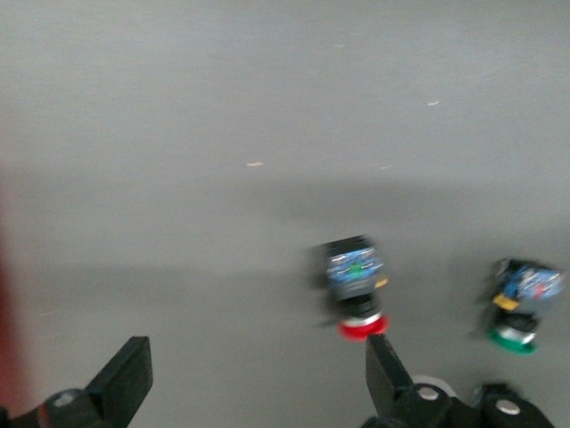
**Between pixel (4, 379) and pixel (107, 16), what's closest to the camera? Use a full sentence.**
Of pixel (4, 379) and pixel (107, 16), the one in front from the camera's view is pixel (107, 16).

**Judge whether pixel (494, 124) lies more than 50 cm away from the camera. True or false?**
false

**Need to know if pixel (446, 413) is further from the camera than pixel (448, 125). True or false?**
false

